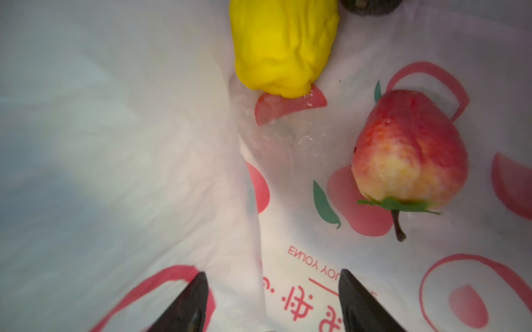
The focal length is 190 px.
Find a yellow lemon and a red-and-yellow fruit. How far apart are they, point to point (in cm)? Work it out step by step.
Yellow lemon: at (285, 46), depth ≈ 10.9 cm
Red-and-yellow fruit: at (408, 152), depth ≈ 10.8 cm
Offset in the image plane ≈ 9.2 cm
Depth offset = 10.9 - 10.8 = 0.1 cm
Distance = √(offset in the image plane² + depth offset²) = √(9.2² + 0.1²) = 9.2 cm
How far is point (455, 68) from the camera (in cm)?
12.5
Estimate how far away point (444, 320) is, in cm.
14.3
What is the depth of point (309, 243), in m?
0.170
